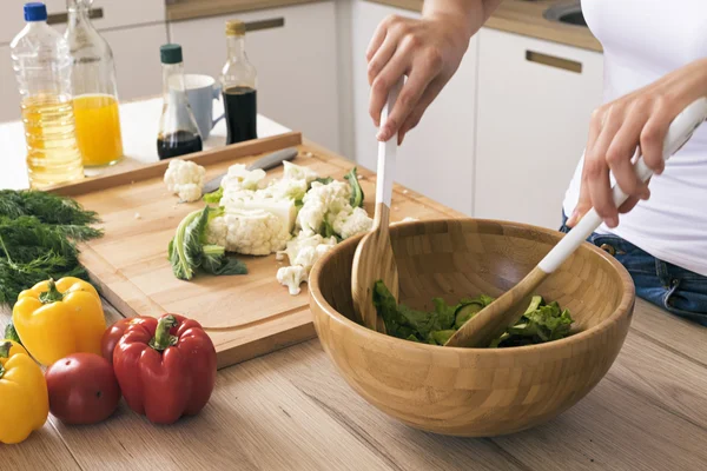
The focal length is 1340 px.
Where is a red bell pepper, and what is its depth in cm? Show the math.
Pixel: (165, 367)
Endpoints: (156, 319), (176, 420)
Apparent span = sqrt((176 - 156)^2 + (420 - 319)^2) = 103 px
Real span: about 9.7 cm
Distance from the camera = focal length * real span / apparent span = 1340 * 9.7 / 103 = 126.2 cm
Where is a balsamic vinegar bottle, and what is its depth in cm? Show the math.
Pixel: (239, 87)
Endpoints: (235, 20), (242, 141)
Apparent span = sqrt((242 - 235)^2 + (141 - 20)^2) = 121 px
Real span: about 18.1 cm
Distance from the camera = focal length * real span / apparent span = 1340 * 18.1 / 121 = 200.4 cm
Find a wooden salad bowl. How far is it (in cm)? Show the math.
Pixel: (476, 370)
Endpoints: (318, 332), (629, 323)
Apparent span = sqrt((629 - 318)^2 + (332 - 323)^2) = 311 px
Real span: about 26.8 cm
Distance from the camera = focal length * real span / apparent span = 1340 * 26.8 / 311 = 115.5 cm
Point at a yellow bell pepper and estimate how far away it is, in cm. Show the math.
Pixel: (59, 319)
Endpoints: (14, 324), (103, 314)
Apparent span = sqrt((103 - 14)^2 + (324 - 314)^2) = 90 px
Real span: about 8.9 cm
Distance from the camera = focal length * real span / apparent span = 1340 * 8.9 / 90 = 132.5 cm
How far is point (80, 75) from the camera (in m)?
1.951
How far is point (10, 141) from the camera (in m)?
2.057
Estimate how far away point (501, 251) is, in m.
1.350
